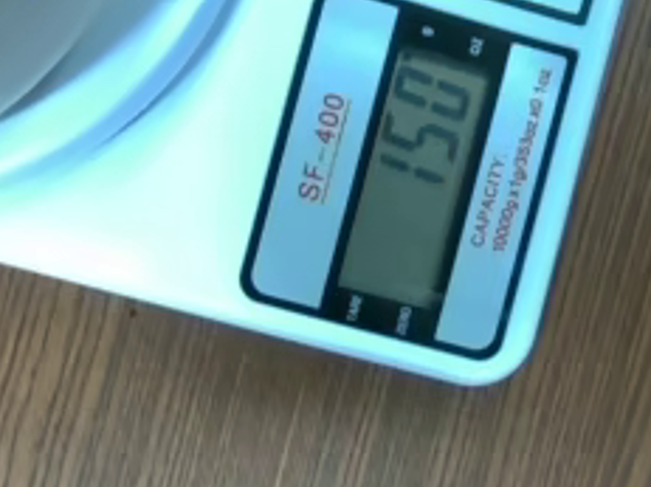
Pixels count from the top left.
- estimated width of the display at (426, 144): 0.019 meters
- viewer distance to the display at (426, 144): 0.188 meters
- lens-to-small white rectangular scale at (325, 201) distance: 0.187 meters
